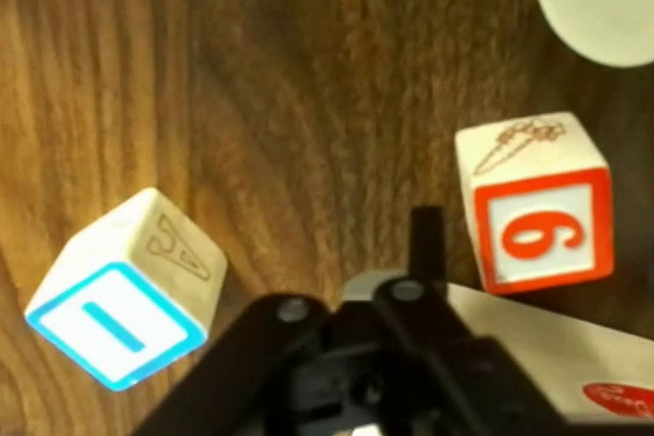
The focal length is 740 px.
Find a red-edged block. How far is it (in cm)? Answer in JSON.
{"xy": [533, 165], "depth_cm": 16.1}
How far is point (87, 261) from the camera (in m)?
0.166
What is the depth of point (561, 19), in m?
0.164
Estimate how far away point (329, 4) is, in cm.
16.7
